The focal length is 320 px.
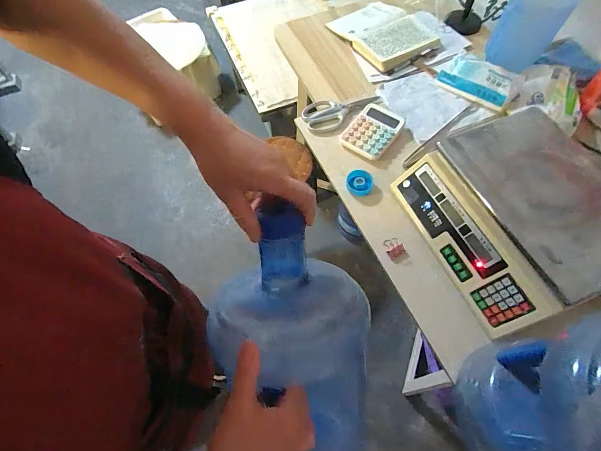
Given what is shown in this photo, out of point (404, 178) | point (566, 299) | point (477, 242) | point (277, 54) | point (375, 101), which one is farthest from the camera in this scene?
point (277, 54)

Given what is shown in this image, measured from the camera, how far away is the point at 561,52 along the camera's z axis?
895 mm

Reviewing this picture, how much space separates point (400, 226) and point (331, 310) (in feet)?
1.17

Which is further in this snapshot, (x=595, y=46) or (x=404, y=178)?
(x=595, y=46)

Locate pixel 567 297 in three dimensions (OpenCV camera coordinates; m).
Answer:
(0.398, 0.107, 0.470)

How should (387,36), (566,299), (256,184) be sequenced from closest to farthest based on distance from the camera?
(256,184)
(566,299)
(387,36)

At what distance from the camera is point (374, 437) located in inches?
45.05

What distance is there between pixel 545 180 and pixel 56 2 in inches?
27.63

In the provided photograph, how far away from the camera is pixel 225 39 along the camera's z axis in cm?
159.1

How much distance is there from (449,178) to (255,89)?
1.06 m

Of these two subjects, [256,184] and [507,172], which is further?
[507,172]

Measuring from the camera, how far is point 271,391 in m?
0.32

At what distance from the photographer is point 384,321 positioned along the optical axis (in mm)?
1331

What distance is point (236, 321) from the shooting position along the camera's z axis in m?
0.34

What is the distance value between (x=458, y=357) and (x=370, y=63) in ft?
2.61

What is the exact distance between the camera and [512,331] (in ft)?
1.65

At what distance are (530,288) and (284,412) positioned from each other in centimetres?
42.8

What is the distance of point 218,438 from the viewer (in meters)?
0.28

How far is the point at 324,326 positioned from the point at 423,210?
385 mm

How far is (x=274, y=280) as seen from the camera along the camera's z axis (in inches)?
14.35

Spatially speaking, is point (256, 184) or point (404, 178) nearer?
point (256, 184)

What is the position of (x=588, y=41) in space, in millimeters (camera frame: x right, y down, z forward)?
(777, -498, 852)

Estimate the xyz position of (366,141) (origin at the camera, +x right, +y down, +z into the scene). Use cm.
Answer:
(15.4, -19.6, 73.4)
